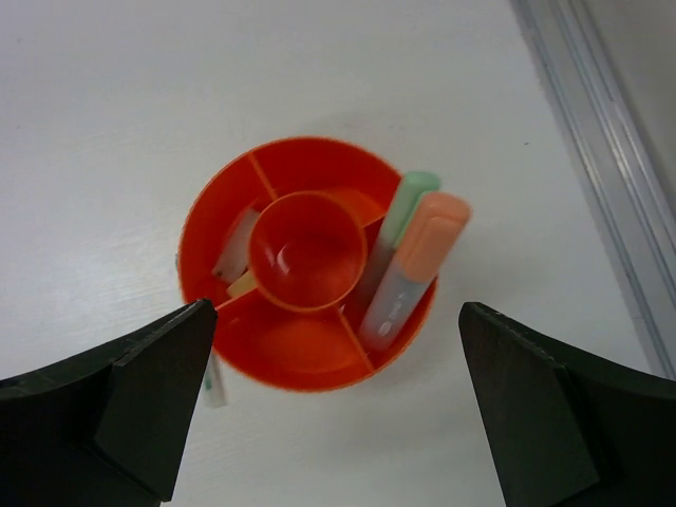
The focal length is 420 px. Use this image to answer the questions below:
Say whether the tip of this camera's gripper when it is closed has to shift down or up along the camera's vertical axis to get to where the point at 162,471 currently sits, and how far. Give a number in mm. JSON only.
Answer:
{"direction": "down", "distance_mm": 37}

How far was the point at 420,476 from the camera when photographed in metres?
0.299

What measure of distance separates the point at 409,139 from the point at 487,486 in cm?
27.3

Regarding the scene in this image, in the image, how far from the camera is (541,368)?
0.089m

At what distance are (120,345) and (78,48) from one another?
0.367 metres

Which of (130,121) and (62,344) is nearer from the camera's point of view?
(62,344)

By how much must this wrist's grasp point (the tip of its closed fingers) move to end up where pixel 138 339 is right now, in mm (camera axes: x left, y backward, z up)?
(49, 45, -1)

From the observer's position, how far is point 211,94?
35.2 cm

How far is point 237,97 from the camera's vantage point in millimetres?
352

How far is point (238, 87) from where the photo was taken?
13.93 inches

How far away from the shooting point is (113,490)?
0.085 meters

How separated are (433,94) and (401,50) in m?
0.050

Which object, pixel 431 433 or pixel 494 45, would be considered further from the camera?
pixel 494 45

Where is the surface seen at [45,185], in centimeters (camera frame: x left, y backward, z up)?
(23.3, -33.3, 5.4)

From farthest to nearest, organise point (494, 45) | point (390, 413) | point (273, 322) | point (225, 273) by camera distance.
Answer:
point (494, 45), point (390, 413), point (273, 322), point (225, 273)

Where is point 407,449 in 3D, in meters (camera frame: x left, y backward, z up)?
(-0.053, -0.302, -0.144)

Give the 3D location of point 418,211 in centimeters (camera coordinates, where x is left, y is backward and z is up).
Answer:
(-3.8, -18.7, 1.8)

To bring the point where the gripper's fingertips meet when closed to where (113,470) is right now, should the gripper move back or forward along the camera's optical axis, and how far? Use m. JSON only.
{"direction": "back", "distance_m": 0.064}

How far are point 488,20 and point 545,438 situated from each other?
0.391 m

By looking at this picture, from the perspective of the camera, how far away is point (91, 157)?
33.8 cm

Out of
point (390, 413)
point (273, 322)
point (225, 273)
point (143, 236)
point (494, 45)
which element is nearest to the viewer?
point (225, 273)

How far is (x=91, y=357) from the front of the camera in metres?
0.092

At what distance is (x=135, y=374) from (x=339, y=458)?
24.4cm

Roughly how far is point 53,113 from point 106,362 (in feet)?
1.136

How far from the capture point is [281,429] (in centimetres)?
30.2

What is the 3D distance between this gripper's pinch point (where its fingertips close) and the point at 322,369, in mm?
140

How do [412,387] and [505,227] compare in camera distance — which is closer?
[412,387]
